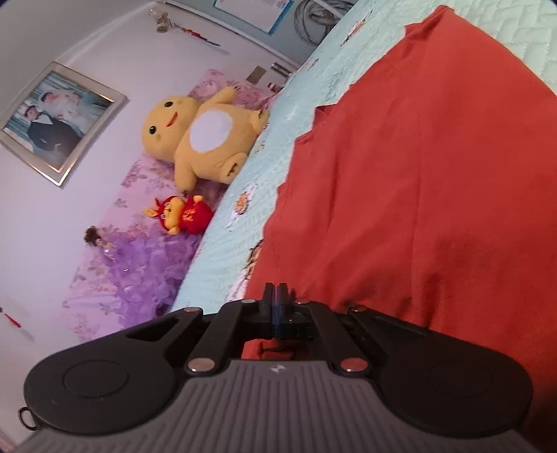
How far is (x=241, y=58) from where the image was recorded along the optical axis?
5.869 ft

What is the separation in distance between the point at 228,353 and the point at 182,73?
201.0 centimetres

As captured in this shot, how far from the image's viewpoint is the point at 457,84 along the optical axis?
8.7 centimetres

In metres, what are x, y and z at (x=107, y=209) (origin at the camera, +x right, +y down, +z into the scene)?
(-0.869, -0.090, 1.086)

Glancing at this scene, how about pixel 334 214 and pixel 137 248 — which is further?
pixel 137 248

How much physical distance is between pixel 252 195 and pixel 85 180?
4.249 ft

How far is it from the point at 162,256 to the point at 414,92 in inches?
38.91

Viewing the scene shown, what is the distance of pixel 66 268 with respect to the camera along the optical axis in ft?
3.40

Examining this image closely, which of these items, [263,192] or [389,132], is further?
[263,192]

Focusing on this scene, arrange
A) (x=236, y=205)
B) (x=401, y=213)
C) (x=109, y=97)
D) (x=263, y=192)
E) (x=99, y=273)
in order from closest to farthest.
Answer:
(x=401, y=213) < (x=263, y=192) < (x=236, y=205) < (x=99, y=273) < (x=109, y=97)

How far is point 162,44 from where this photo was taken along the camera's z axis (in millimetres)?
1509

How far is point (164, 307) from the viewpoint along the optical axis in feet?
2.74

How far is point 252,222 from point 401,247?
0.28 m

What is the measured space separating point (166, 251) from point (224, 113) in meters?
0.66

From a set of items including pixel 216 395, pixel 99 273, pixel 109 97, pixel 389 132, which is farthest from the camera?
pixel 109 97

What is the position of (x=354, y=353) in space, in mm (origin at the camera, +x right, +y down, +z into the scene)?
(20, 34, 62)

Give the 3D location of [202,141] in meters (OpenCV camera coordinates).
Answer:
(-0.342, -0.377, 1.062)

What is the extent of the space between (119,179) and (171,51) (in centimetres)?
112.6

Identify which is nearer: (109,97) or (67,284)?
(67,284)

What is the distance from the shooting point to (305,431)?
0.137 feet

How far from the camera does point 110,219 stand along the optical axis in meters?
1.08

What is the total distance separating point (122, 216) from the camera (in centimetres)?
110.5

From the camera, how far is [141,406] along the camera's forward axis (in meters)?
0.04
